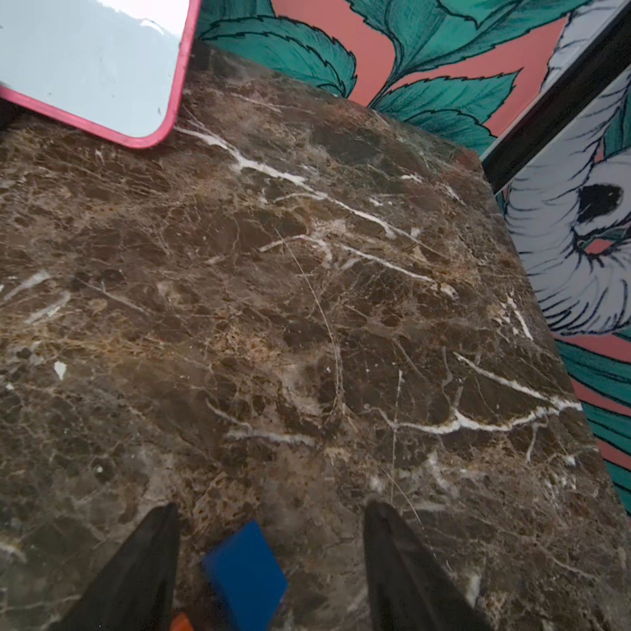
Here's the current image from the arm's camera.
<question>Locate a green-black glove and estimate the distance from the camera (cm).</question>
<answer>The camera can't see the green-black glove from here.</answer>
